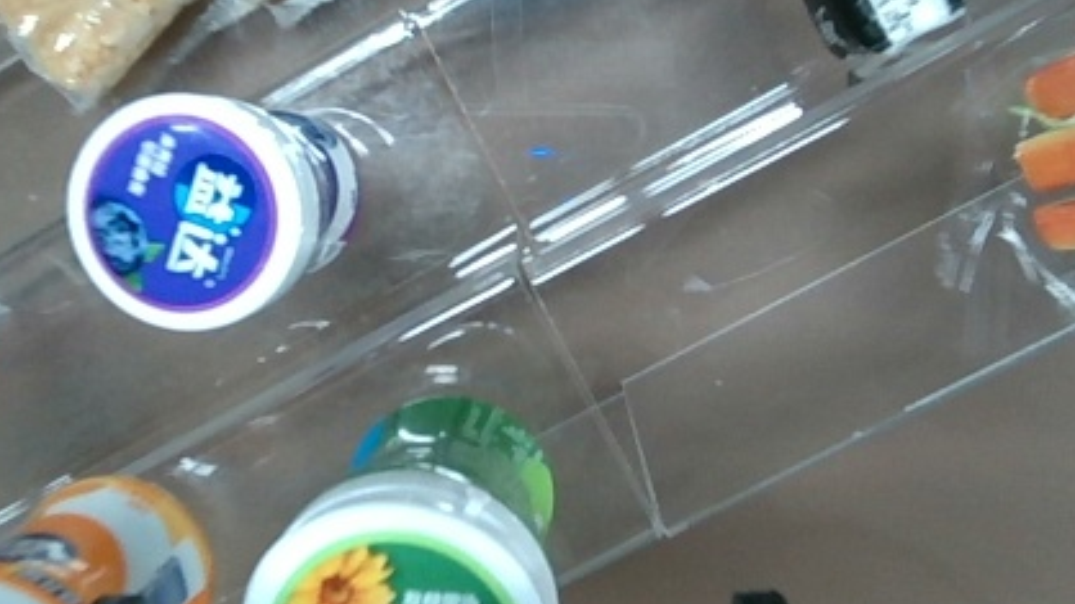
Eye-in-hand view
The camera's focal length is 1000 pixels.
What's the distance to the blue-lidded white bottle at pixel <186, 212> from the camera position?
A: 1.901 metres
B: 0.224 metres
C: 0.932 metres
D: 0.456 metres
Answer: B
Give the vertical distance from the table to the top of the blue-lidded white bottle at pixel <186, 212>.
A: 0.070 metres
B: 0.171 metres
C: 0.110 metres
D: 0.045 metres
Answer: B
